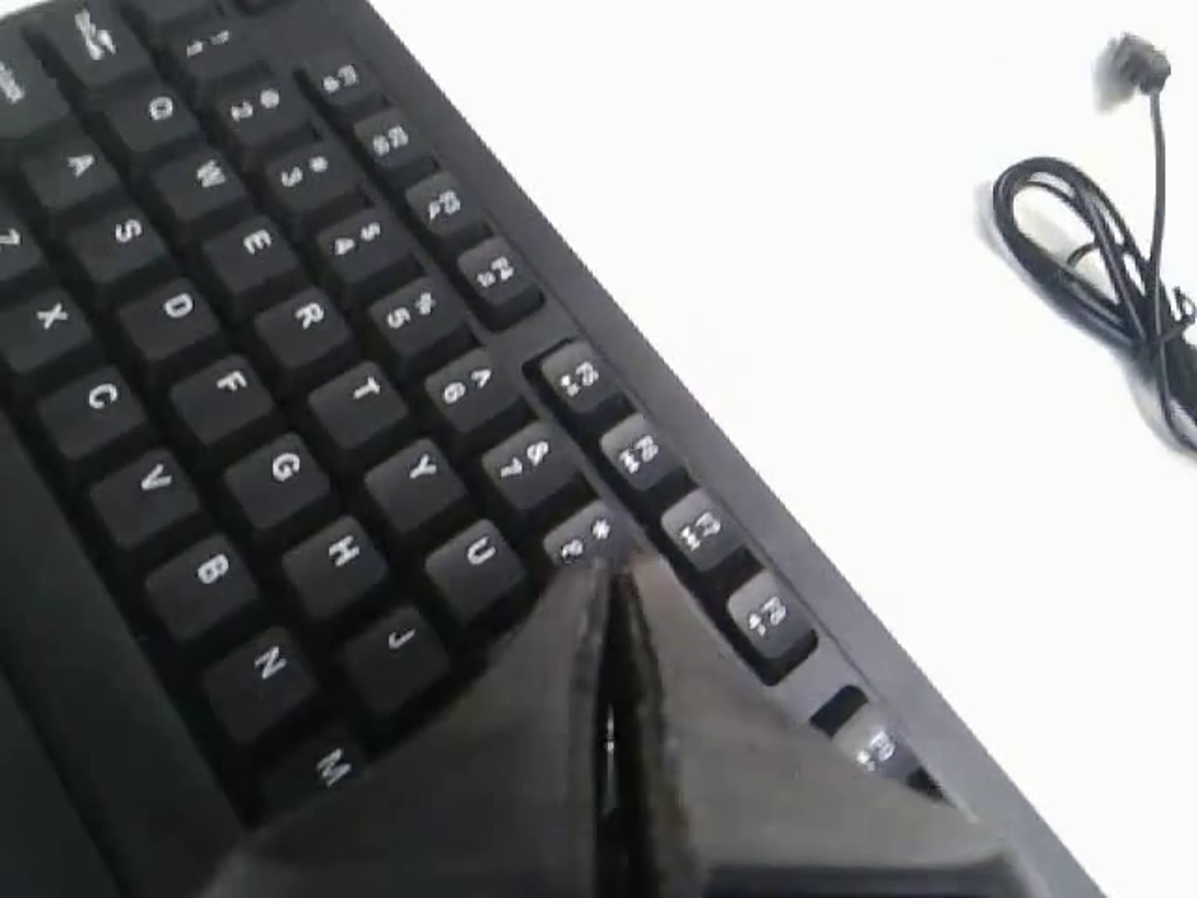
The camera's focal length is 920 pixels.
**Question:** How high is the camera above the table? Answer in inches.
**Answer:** 7.3 in

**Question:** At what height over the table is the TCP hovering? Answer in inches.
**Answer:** 2.6 in

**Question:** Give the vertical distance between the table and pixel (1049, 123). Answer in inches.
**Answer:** 0.0 in

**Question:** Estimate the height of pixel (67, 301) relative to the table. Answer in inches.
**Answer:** 0.9 in

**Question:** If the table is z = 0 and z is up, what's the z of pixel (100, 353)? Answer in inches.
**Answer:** 0.8 in

